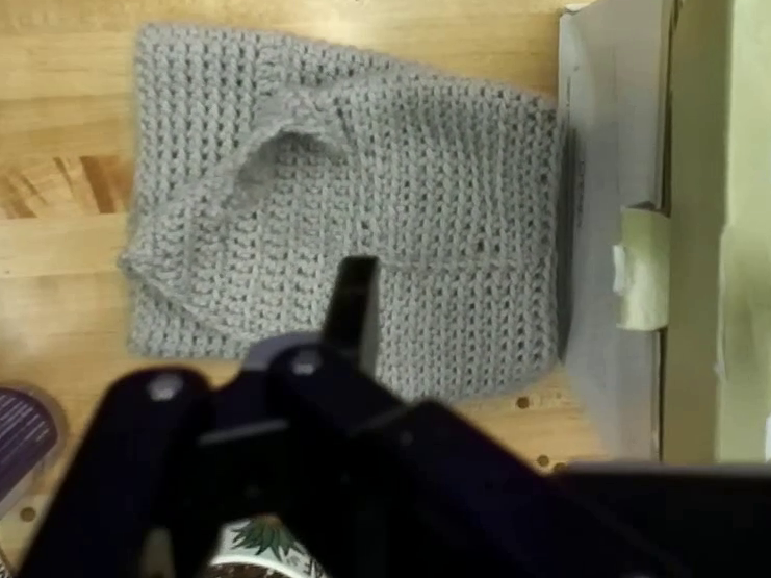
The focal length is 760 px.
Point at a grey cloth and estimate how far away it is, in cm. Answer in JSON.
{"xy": [367, 182], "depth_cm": 31.6}
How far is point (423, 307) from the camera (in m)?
0.33
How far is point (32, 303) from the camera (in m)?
0.35
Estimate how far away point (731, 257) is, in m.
0.17
